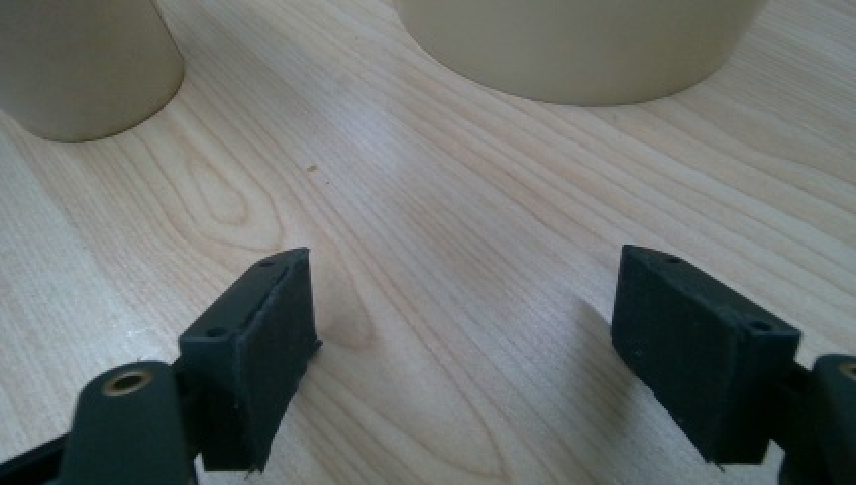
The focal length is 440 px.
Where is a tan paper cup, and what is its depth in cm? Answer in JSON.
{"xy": [560, 51], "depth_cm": 12.7}
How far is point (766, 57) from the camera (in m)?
0.155
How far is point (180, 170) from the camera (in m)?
0.129
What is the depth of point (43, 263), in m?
0.114
